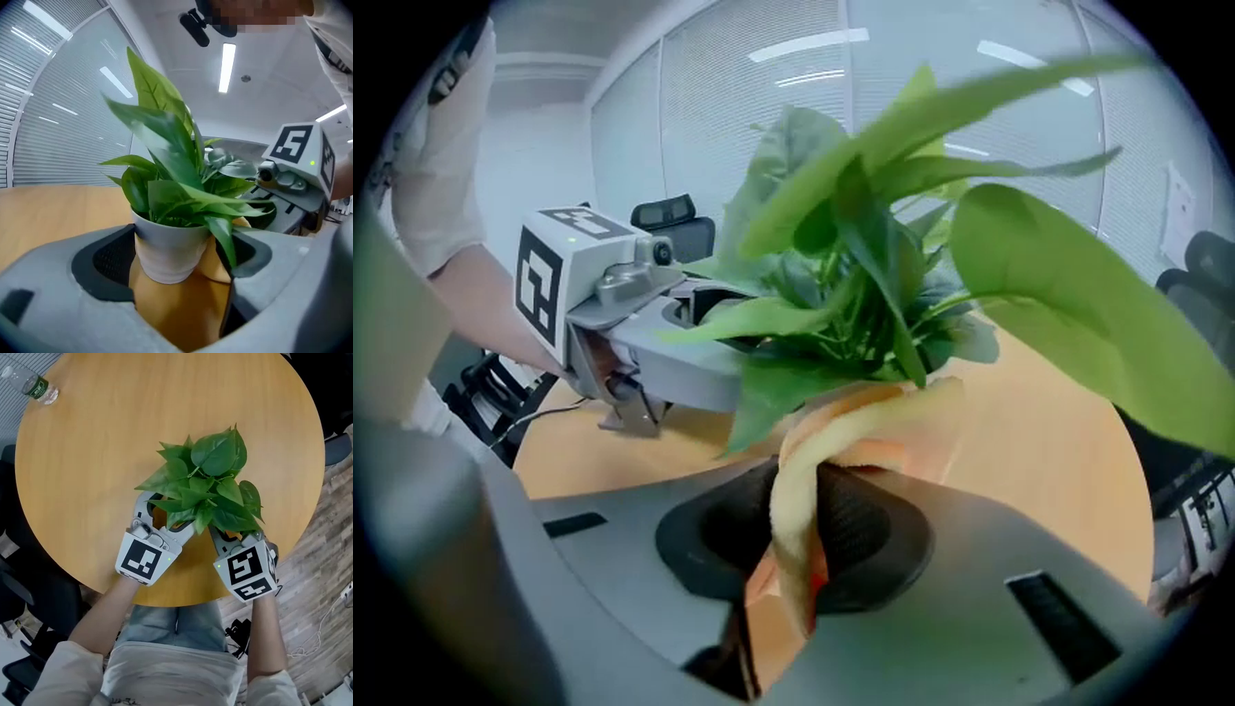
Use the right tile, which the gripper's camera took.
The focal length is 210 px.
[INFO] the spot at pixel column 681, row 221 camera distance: 94cm
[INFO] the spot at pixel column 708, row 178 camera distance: 85cm
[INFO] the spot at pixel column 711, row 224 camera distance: 96cm
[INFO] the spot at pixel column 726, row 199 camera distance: 89cm
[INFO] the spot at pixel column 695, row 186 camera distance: 89cm
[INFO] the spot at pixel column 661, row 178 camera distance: 93cm
